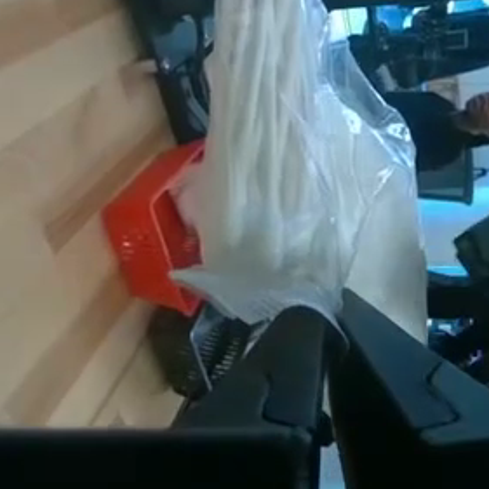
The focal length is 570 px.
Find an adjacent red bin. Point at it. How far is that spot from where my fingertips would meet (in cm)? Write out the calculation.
Where the fingertips would meet: pixel (331, 314), depth ≈ 11.0 cm
Adjacent red bin: pixel (154, 239), depth ≈ 45.3 cm
Ahead = object depth - fingertip depth = 45.3 - 11.0 = 34.3 cm
Right of the fingertips ≈ -11.0 cm
Down from the fingertips ≈ 0.0 cm
Total distance = sqrt(ahead^2 + right^2 + down^2) = sqrt(34.3^2 + (-11.0)^2 + 0.0^2) = 36.0 cm
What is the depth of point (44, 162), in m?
0.41
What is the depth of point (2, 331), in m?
0.36
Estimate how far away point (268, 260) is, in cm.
10.0
